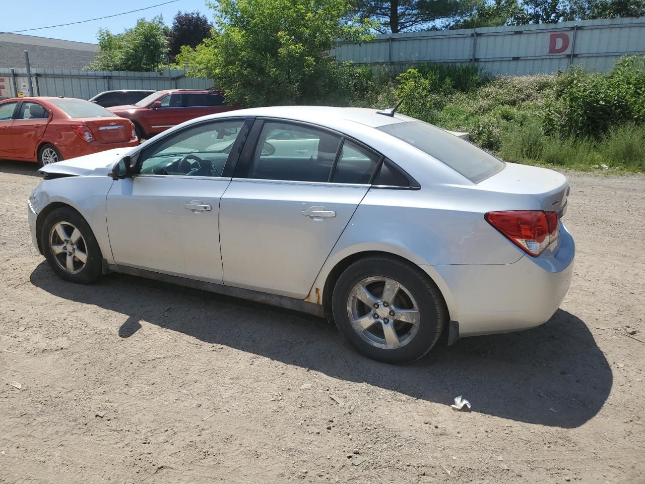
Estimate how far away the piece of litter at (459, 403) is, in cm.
329.3
